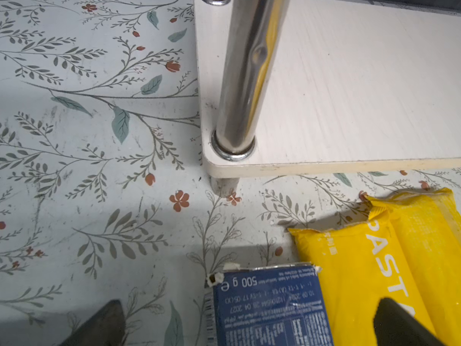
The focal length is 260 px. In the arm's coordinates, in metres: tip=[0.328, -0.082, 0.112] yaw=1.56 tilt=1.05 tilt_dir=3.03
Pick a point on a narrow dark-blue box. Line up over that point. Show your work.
Narrow dark-blue box: at (270, 340)
Where the gripper would land: (229, 322)
Gap right in the image ~ 0.024 m
Gap up in the image ~ -0.009 m
Image right, in the arm's axes = (cos(yaw), sin(yaw)) = (cos(1.56), sin(1.56)) = (0.011, 1.000)
Image up, in the arm's axes = (-sin(yaw), cos(yaw)) = (-1.000, 0.011)
Move = gap right * image right + gap up * image up = 0.024 * (0.011, 1.000) + (-0.009) * (-1.000, 0.011) = (0.009, 0.024) m
Goal = tip + move = (0.328, -0.082) + (0.009, 0.024) = (0.337, -0.058) m
Distance to move = sqrt(0.009**2 + 0.024**2) = 0.026 m
Already lined up (within 0.02 m)? 0.026 >= 0.02, so no
